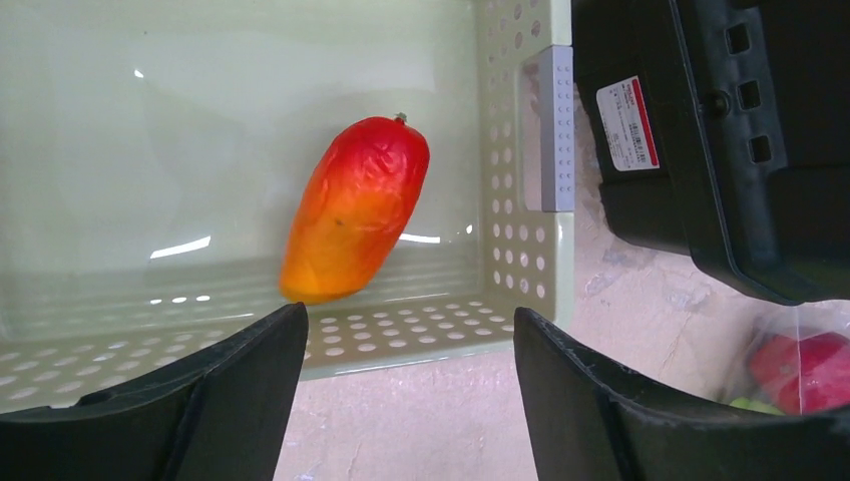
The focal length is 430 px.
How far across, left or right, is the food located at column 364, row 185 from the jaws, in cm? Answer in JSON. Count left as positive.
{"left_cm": 2.3}
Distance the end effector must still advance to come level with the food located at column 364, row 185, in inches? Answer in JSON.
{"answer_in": 2.8}
